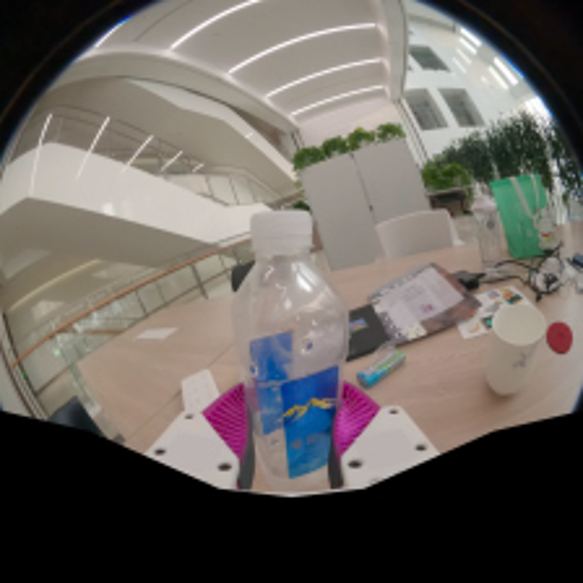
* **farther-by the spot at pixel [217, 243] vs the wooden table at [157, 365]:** 10.3 ft
